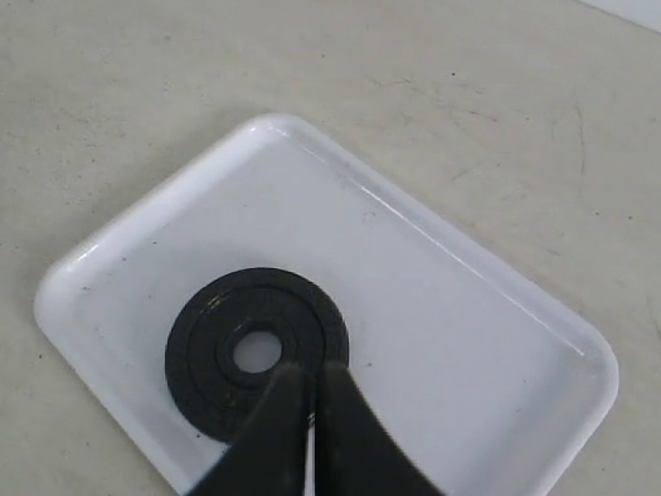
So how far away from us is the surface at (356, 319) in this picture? About 33.6 cm.
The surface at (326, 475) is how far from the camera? About 8.1 cm.
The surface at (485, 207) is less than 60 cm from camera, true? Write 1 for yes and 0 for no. 1
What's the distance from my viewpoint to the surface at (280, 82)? About 43.9 cm.
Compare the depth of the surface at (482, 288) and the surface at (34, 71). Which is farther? The surface at (34, 71).
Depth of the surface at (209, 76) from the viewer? About 44.5 cm.
